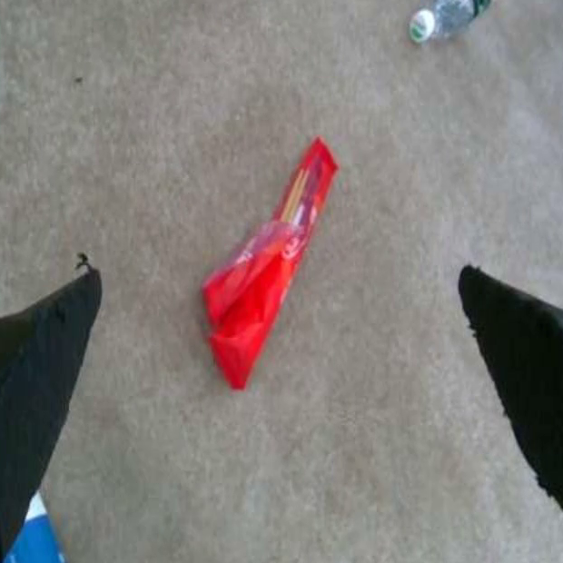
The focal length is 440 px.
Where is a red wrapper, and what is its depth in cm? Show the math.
Position in the image: (244, 292)
Opposite edges: (214, 356), (308, 149)
Span in pixels = √((308 − 214)² + (356 − 149)²) = 227 px
Actual span ≈ 22.1 cm
Depth = focal length × actual span ÷ span in pixels = 440 × 22.1 ÷ 227 = 42.8 cm
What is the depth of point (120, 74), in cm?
43.2
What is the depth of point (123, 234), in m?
0.393
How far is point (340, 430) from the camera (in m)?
0.452
